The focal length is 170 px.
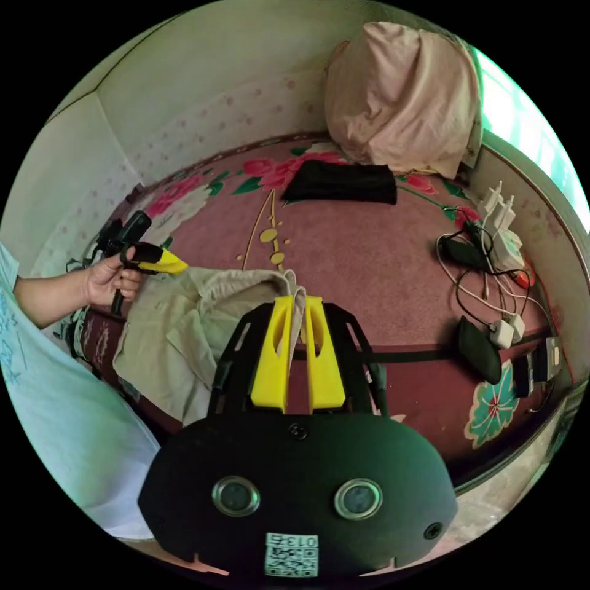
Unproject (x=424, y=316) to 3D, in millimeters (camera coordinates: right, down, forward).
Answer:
(205, 26, 231)

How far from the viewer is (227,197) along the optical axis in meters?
0.546

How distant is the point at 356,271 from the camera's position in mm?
291

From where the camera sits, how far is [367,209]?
1.214 ft

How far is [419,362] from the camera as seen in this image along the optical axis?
0.204 metres

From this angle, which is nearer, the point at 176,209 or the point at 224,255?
the point at 224,255

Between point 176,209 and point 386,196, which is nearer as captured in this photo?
point 386,196

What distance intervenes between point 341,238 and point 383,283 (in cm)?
13.1

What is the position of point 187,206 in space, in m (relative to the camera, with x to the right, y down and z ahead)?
(-0.480, -0.415, 0.609)

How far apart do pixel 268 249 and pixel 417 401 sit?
381 millimetres

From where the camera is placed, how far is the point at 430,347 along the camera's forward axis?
20.8 cm

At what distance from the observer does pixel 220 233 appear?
42.7 centimetres

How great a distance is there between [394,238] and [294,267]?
0.218 m

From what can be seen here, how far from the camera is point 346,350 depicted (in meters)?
0.078

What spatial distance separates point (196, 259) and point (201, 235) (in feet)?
0.333

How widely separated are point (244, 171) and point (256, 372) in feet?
3.055

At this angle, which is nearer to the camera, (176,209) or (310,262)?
(310,262)

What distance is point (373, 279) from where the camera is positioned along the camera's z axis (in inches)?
10.89

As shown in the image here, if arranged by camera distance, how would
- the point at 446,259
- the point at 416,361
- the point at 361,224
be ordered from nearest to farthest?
the point at 416,361 < the point at 446,259 < the point at 361,224

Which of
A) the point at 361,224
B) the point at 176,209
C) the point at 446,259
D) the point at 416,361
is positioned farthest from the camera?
the point at 176,209

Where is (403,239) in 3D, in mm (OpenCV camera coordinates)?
(224, -128, 309)

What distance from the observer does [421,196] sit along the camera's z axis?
0.377m

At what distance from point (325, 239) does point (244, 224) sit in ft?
0.750
